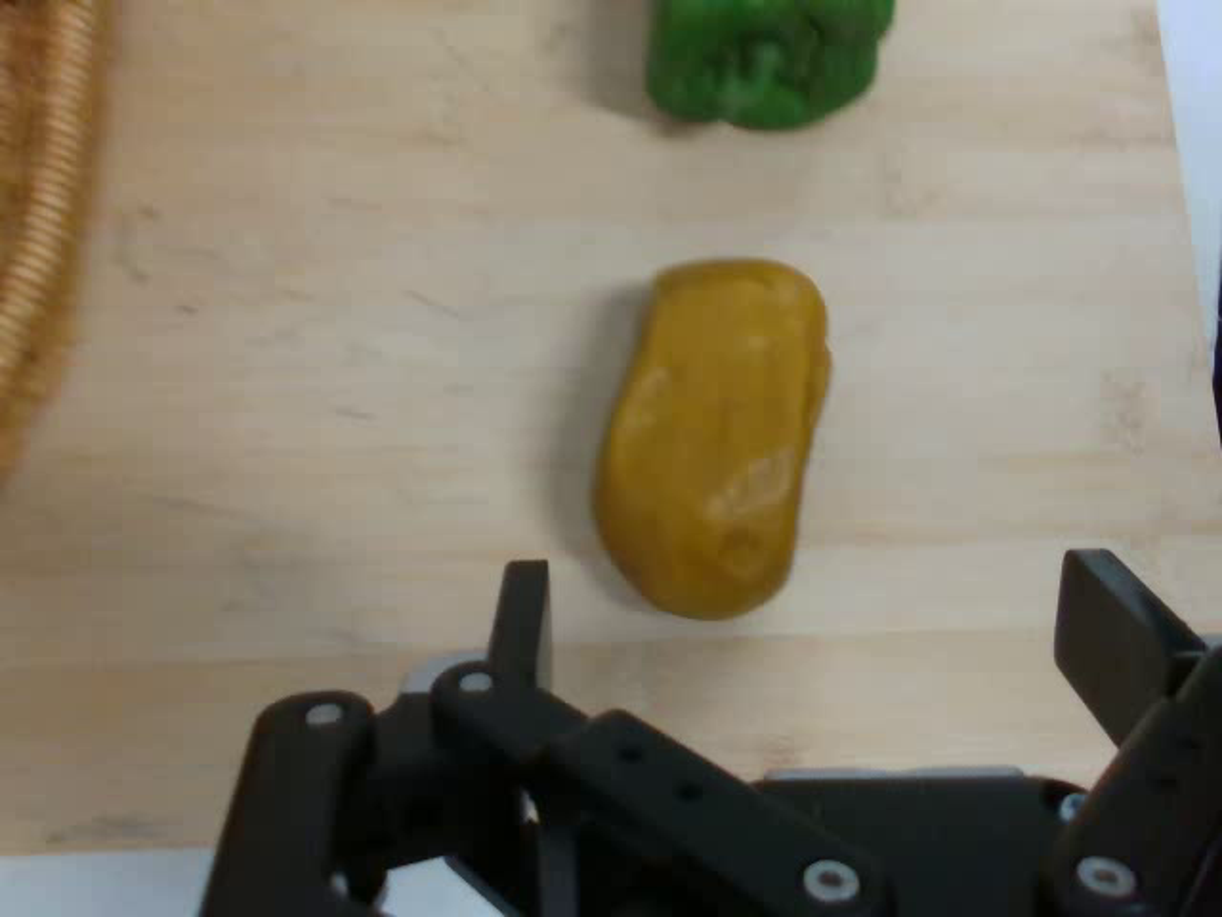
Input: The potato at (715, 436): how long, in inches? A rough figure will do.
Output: 4 in
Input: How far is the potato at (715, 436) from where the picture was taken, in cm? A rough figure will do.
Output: 28 cm
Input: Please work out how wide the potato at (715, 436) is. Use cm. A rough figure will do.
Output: 5 cm
